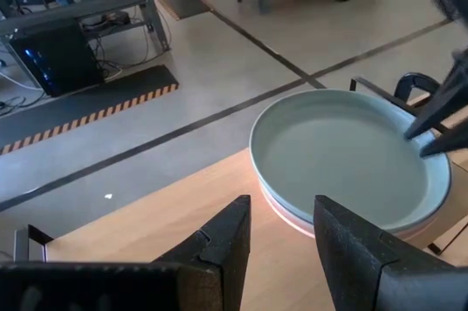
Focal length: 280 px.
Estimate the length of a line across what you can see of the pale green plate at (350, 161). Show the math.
True size ≈ 18.4 cm
Edge pixels: (250, 147), (449, 171)
Size in pixels = sqrt((449 - 250)^2 + (171 - 147)^2) = 200 px
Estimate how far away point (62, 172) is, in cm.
175.9
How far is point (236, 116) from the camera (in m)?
2.021
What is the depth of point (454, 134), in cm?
23.7
